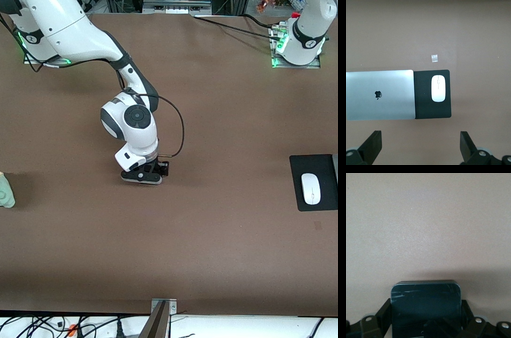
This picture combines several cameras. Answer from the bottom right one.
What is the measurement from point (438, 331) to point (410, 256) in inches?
3.34

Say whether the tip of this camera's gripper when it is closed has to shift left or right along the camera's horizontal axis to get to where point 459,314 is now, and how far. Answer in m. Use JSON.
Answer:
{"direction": "right", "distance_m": 0.031}

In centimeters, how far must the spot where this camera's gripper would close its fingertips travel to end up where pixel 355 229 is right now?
12.7

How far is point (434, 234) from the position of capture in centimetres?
15.3

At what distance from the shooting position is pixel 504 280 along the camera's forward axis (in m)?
0.143

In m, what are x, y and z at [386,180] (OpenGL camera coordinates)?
(-0.049, 0.090, -0.162)

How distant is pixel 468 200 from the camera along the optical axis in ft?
0.493

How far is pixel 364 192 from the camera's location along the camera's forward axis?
16.4cm

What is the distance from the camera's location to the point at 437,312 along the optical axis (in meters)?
0.132

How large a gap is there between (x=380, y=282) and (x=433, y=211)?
4.09 inches

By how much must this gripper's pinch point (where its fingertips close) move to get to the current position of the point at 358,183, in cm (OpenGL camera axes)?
(-8.4, 14.8, -0.2)

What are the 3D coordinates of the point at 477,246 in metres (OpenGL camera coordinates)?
(0.056, 0.010, -0.148)

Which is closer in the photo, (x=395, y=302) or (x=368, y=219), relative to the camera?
(x=395, y=302)

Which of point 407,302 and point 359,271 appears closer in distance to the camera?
point 407,302

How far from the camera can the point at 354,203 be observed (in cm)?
16.5

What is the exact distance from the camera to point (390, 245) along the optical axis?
159 millimetres

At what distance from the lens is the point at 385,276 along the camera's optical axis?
0.158 m

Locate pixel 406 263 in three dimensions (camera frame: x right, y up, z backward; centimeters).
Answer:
(-2.5, -0.9, -15.6)

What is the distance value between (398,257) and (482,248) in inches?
3.81

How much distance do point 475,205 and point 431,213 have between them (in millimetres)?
51

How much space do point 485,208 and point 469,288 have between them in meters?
0.093

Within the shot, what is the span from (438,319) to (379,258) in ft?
0.313

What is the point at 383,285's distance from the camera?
0.158 meters
